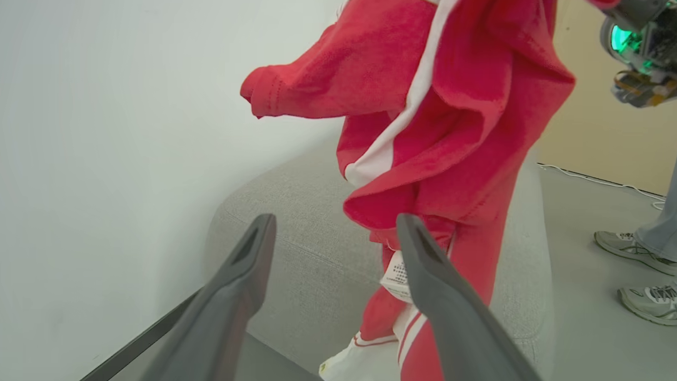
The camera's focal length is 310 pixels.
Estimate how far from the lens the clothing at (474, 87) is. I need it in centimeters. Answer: It's roughly 15.2 cm from the lens.
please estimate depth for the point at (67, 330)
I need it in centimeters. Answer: 45.0 cm from the camera.
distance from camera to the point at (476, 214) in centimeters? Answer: About 18.3 cm.
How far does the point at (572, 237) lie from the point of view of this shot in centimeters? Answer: Roughly 115.5 cm from the viewpoint.
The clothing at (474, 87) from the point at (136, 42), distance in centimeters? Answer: My estimate is 44.6 cm.
